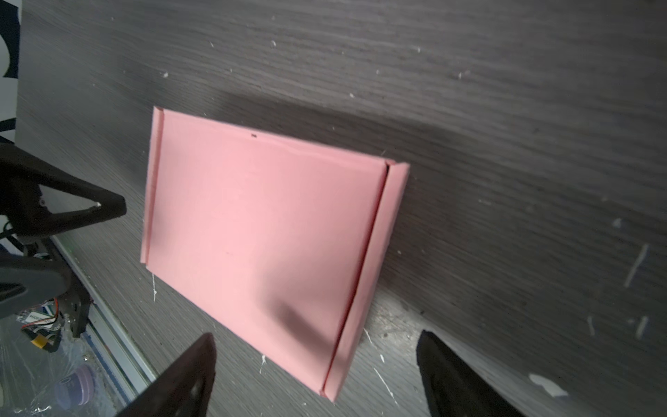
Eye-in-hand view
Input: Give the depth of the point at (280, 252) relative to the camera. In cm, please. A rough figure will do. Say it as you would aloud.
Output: Eleven centimetres
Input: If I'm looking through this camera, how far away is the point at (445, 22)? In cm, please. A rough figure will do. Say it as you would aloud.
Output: Eleven centimetres
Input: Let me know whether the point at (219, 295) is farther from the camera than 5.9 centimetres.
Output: Yep
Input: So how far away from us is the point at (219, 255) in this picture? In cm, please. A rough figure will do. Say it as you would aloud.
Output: Thirteen centimetres
